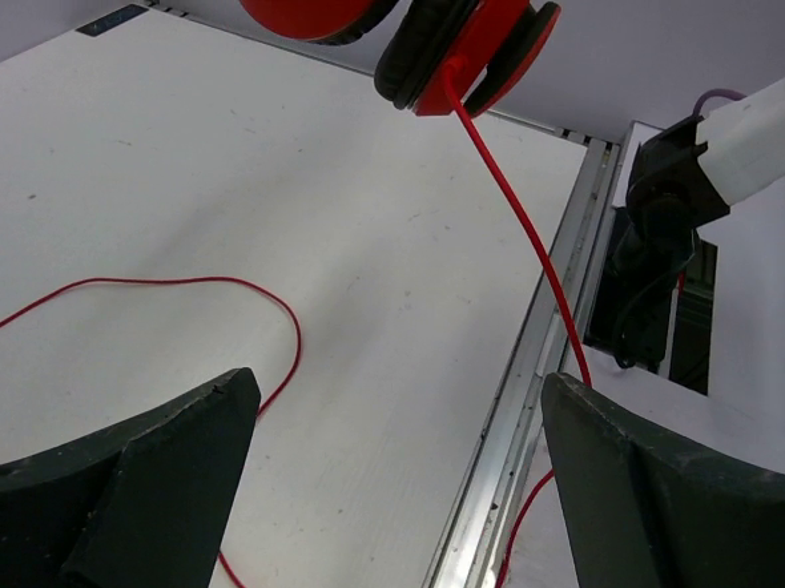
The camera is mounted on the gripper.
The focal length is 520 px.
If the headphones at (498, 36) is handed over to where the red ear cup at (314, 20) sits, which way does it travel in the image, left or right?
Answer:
left
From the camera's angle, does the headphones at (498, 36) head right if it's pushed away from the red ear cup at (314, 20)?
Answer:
yes
